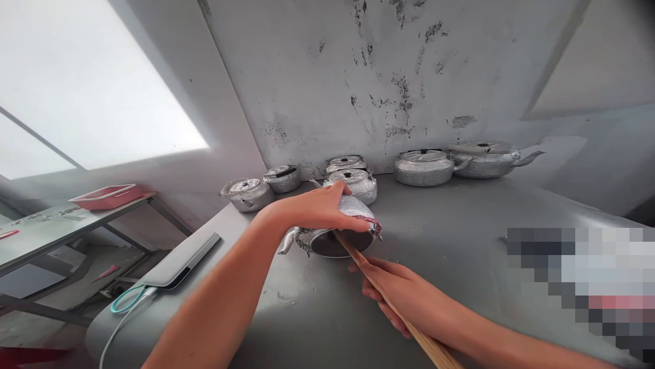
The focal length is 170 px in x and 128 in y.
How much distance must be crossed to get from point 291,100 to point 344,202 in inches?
19.75

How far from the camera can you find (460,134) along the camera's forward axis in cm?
59.6

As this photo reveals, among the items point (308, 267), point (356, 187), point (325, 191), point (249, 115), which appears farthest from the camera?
point (249, 115)

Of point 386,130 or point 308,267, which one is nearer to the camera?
point 308,267

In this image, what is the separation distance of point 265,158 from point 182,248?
19.48 inches

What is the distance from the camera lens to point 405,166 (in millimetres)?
514

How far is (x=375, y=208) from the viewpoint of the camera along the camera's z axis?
1.518 feet

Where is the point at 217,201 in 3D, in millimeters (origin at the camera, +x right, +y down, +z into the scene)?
(-686, 138, 950)

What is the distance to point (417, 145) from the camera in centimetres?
62.8

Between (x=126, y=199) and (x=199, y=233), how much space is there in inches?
34.02

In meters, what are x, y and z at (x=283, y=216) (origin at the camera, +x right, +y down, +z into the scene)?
(-0.052, 0.050, 0.188)

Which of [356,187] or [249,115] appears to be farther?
[249,115]

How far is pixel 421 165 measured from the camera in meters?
0.490

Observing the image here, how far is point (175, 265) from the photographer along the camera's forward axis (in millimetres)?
305

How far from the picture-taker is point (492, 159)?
1.586ft

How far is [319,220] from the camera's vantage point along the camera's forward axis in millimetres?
195

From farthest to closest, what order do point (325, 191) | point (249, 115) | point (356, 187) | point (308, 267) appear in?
point (249, 115)
point (356, 187)
point (308, 267)
point (325, 191)

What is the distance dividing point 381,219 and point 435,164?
249 millimetres

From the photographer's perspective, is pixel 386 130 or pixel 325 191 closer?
pixel 325 191

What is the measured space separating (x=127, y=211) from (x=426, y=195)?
1.443 m

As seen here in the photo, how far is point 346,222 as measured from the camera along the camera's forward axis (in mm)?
200

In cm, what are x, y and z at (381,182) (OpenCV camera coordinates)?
(18.5, -1.0, 61.3)

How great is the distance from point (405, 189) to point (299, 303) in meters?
0.452
